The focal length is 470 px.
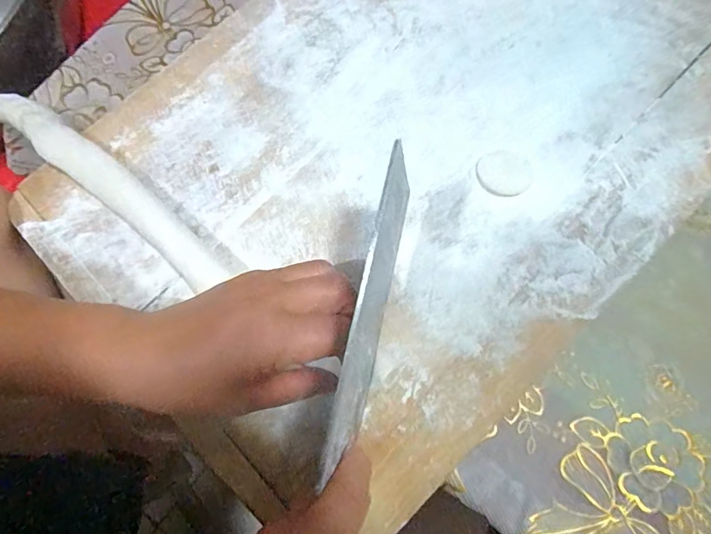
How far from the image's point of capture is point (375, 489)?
268mm

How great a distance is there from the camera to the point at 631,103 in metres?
0.320

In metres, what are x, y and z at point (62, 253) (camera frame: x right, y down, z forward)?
(-0.194, -0.009, 0.311)

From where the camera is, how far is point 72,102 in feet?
1.210

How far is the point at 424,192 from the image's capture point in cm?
31.2

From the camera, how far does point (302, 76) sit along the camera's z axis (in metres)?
0.339

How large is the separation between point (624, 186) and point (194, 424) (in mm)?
309

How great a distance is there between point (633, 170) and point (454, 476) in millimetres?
229

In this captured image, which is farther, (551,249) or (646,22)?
(646,22)

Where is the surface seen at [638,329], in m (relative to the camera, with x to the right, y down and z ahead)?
(0.187, 0.041, 0.309)

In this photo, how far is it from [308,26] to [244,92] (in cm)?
7.0

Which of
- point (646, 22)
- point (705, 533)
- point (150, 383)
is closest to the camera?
point (150, 383)

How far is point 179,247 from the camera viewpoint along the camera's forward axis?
0.310 meters

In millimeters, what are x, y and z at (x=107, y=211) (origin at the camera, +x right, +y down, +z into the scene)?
(-168, -38, 317)

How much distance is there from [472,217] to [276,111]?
6.17 inches

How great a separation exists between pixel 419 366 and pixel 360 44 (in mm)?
231

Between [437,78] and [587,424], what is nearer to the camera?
[587,424]

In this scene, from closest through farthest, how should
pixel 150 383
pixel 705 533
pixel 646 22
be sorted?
pixel 150 383 → pixel 705 533 → pixel 646 22

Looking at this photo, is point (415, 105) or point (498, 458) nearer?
point (498, 458)

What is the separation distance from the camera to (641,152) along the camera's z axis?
0.311 m

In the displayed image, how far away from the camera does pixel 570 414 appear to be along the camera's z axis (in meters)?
0.299

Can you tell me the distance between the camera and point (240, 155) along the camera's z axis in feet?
1.073

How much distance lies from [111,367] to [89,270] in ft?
0.344
